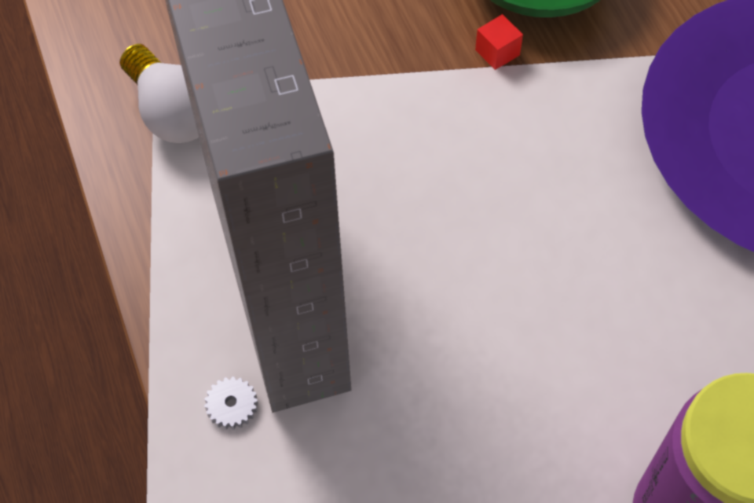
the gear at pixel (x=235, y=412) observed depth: 0.789 metres.
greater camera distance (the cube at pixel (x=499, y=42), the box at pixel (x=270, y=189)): The cube.
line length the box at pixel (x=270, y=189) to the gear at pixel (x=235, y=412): 0.269 metres.
